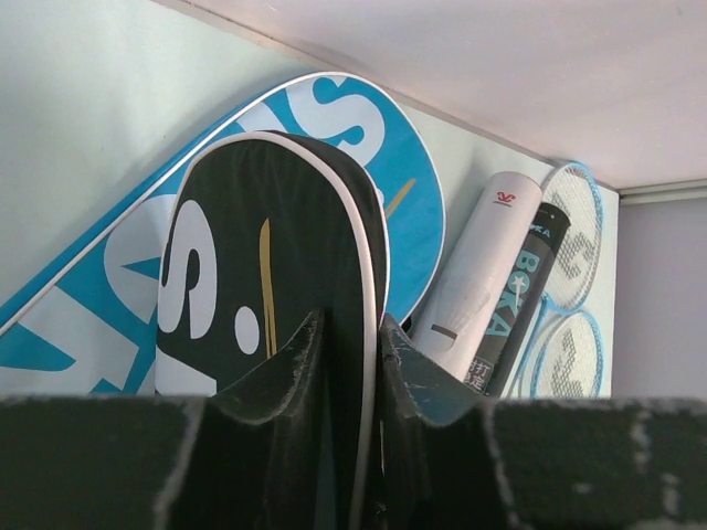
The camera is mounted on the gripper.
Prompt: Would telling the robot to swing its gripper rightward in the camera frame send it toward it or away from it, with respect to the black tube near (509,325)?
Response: toward it

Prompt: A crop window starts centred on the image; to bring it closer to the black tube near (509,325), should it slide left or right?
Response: right

